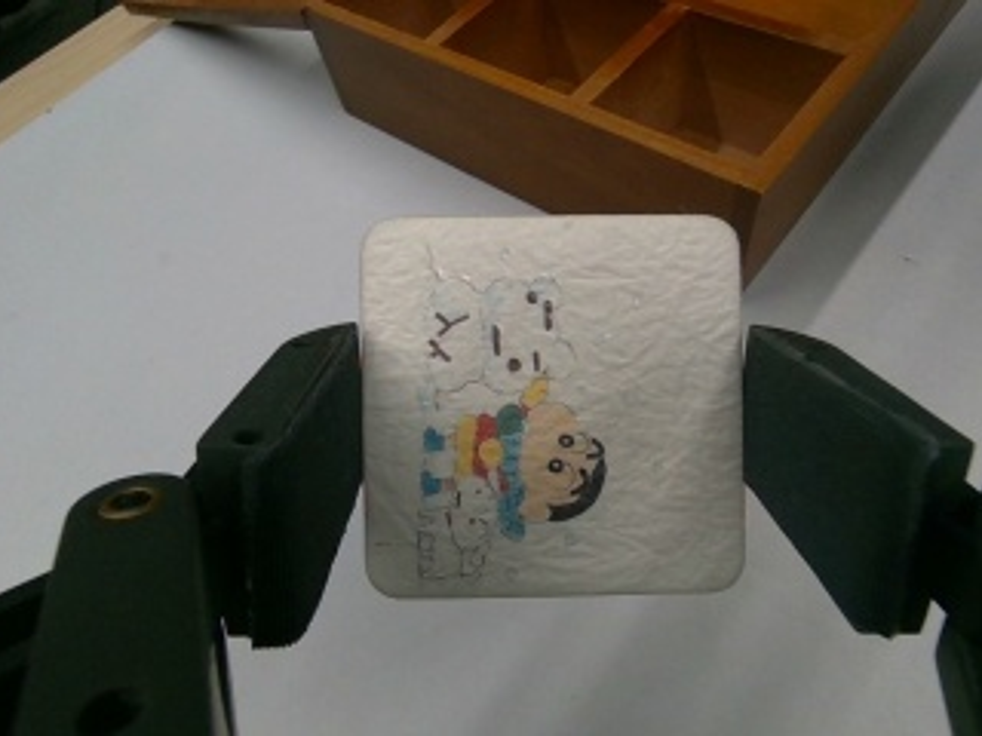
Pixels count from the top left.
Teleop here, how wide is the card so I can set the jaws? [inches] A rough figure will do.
2 in.
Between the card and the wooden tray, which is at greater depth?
The wooden tray.
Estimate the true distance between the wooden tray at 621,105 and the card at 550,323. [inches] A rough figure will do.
6 in.
